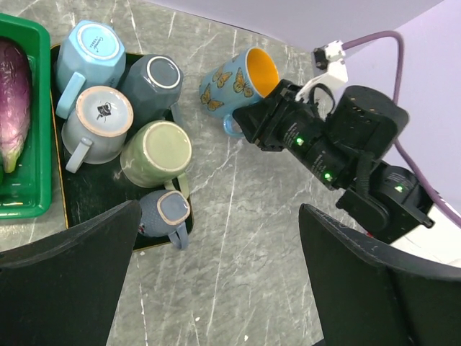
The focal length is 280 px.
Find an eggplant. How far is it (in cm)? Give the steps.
Position in the image: (14, 94)
Opposite edges: (15, 44), (15, 168)
Size in pixels = 168 - 44 = 124 px
Actual size ≈ 15.7 cm
Distance from the camera = focal length · actual size / size in pixels = 280 · 15.7 / 124 = 35.5 cm
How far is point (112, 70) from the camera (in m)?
0.355
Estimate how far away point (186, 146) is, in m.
0.406
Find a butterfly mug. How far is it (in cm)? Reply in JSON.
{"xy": [238, 82], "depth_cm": 42.0}
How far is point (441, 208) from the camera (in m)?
0.296
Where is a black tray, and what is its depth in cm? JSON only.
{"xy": [94, 194], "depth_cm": 40.6}
